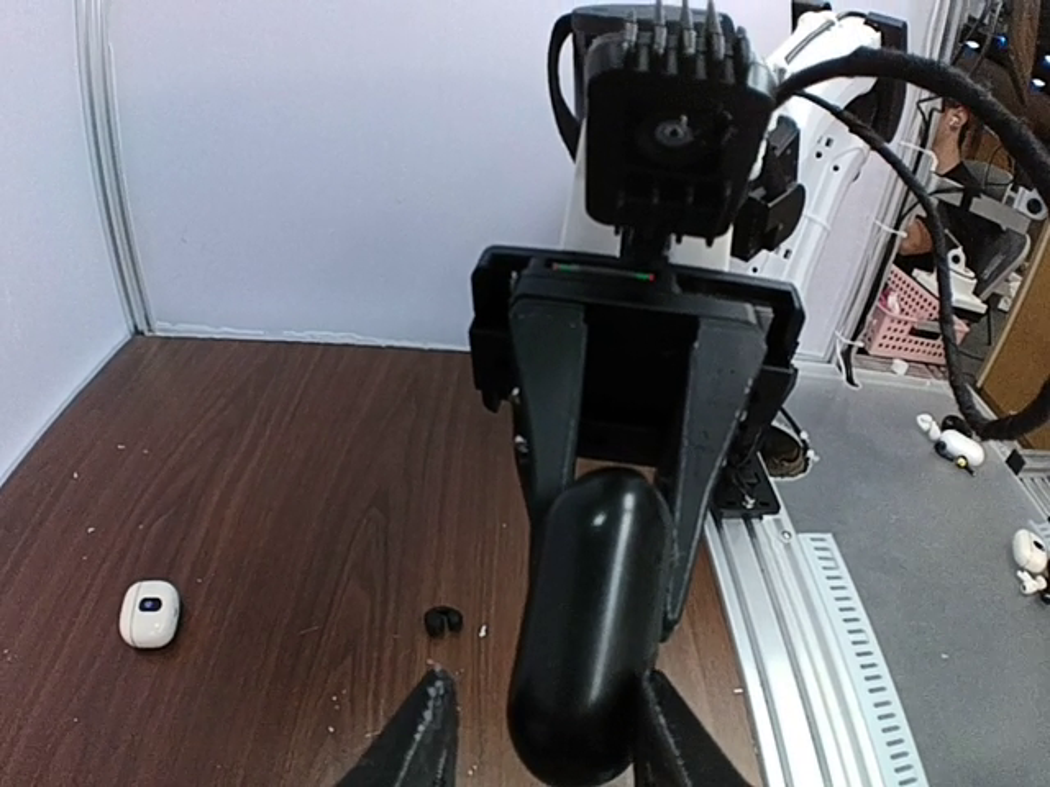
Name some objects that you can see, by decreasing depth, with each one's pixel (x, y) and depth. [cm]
- pink plastic basket: [888, 335]; 74.1 cm
- black earbud: [437, 620]; 35.4 cm

